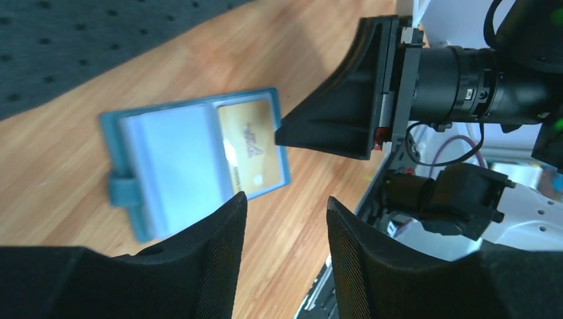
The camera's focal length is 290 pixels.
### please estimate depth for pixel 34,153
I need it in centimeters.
~18.0 centimeters

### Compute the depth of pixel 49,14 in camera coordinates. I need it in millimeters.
~163 millimeters

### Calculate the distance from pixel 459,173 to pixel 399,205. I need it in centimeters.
~9.1 centimeters

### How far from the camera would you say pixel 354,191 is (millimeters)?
~402 millimeters

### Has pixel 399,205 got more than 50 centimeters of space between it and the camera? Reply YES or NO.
NO

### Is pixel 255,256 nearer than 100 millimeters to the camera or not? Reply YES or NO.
NO

